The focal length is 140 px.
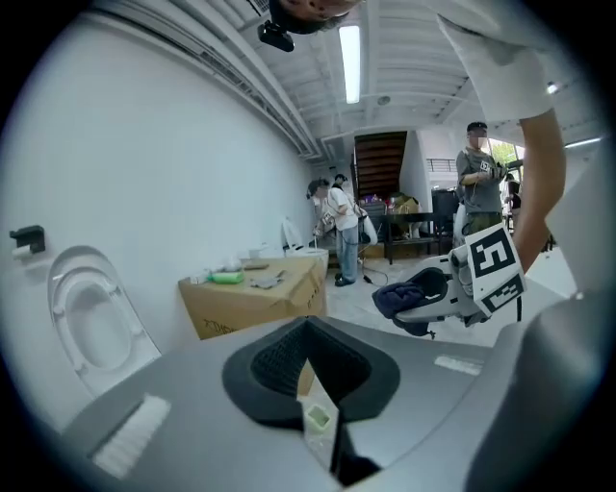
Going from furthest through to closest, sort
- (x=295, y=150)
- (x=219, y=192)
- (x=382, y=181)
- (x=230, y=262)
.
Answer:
(x=382, y=181), (x=295, y=150), (x=219, y=192), (x=230, y=262)

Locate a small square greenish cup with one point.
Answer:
[318, 415]

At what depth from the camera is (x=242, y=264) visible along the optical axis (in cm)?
102.7

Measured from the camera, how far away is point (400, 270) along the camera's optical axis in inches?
78.41

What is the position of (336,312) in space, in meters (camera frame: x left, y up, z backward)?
(-0.276, -0.669, -1.336)

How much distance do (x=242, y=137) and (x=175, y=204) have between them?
1.129 metres

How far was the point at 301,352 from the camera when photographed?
88 millimetres

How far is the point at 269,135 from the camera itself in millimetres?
1913

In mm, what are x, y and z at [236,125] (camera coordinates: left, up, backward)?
(794, 1325, -1237)

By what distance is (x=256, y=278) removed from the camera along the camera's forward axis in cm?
72.9

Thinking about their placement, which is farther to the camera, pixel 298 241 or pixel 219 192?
pixel 298 241

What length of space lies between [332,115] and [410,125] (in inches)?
62.10

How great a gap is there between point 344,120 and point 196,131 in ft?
8.923

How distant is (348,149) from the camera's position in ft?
10.819

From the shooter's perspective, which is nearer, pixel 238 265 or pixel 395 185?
pixel 238 265

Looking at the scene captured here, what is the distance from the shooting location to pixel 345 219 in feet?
5.627

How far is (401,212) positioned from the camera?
2239mm

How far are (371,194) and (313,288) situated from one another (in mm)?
4387
